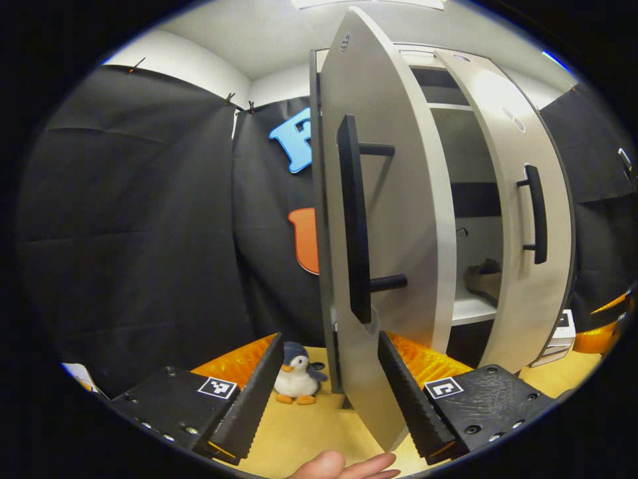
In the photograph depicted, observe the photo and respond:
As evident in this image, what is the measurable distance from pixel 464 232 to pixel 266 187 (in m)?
0.715

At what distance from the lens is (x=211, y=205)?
665mm

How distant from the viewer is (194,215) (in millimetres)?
602

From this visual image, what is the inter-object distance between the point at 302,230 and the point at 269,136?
470 mm

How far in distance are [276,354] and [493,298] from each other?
0.410 metres

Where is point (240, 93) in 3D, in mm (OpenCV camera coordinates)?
(-387, -770, 719)

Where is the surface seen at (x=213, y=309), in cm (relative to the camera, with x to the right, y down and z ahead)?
(-37.8, 27.4, 65.1)

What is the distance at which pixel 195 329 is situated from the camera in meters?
0.568

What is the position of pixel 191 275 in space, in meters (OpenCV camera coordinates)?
(-0.414, 0.128, 0.586)

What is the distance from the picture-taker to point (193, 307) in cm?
58.0

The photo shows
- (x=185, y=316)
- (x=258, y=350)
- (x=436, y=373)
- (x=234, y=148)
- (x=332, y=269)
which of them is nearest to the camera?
(x=436, y=373)

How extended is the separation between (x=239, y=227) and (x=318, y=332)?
0.600 metres

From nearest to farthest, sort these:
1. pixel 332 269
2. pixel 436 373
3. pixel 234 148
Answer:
pixel 436 373 → pixel 332 269 → pixel 234 148

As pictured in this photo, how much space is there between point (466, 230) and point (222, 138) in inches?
35.57

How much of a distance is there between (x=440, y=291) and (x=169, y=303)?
0.684 m

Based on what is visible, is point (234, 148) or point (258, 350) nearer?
point (258, 350)

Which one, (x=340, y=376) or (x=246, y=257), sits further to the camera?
(x=246, y=257)

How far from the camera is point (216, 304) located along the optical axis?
2.182ft

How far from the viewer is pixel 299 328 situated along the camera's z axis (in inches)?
34.11

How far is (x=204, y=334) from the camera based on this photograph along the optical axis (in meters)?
0.594

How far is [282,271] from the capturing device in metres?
0.834

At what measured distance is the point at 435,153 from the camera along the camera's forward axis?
10.2 cm

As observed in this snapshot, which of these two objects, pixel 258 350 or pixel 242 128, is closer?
pixel 258 350
